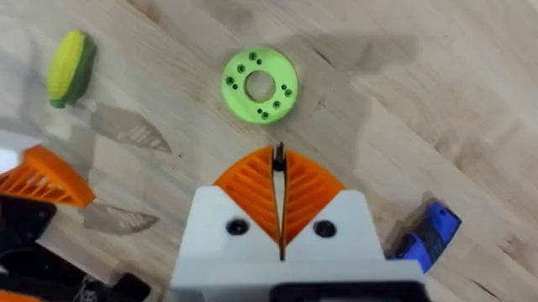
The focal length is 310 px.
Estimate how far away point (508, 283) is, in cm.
43.8
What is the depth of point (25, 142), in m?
0.234
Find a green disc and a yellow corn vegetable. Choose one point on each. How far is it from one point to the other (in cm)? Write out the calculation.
Green disc: at (258, 85), depth: about 37.0 cm
Yellow corn vegetable: at (69, 57), depth: about 34.4 cm
Offset across the image: about 21.3 cm
Depth offset = 37.0 - 34.4 = 2.6 cm
Distance = sqrt(offset across the image^2 + depth offset^2) = sqrt(21.3^2 + 2.6^2) = 21.5 cm
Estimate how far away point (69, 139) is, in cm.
39.9
